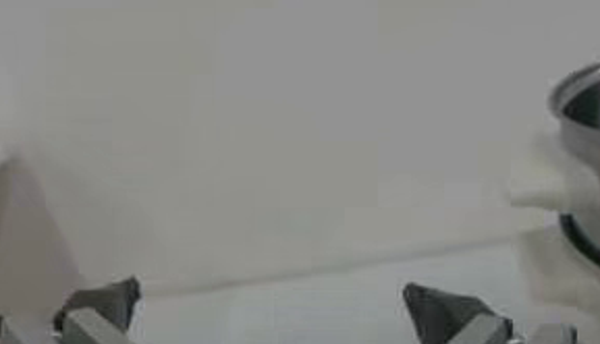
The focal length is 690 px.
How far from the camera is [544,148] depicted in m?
0.39

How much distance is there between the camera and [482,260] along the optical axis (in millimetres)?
687

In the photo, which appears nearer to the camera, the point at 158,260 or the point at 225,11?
the point at 225,11

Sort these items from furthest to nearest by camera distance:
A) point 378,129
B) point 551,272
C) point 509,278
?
point 378,129 → point 509,278 → point 551,272

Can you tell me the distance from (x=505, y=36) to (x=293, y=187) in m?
0.26

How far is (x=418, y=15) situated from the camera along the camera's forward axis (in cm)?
66.9

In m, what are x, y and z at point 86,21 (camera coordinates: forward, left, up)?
(0.679, 0.219, 0.154)

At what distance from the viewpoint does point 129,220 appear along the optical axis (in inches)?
28.73

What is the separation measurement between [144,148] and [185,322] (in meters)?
0.18

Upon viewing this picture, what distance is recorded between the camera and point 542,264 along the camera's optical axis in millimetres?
393

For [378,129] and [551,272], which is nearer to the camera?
[551,272]

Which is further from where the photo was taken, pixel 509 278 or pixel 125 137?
pixel 125 137

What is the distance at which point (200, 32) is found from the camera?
2.224 ft

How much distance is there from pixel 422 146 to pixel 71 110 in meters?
0.36

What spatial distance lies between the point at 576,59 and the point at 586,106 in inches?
10.29

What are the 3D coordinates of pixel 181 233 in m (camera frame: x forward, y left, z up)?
(0.730, 0.128, -0.065)

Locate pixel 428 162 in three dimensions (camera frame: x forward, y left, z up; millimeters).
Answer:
(703, -128, 10)

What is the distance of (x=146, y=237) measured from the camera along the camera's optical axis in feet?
2.41

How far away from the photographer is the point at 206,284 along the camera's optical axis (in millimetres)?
742

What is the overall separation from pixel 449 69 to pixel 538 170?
1.084 ft

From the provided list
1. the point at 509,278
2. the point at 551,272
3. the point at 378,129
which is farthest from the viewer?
the point at 378,129

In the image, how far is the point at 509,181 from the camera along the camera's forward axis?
0.37 m

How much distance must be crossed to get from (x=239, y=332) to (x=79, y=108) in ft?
0.93
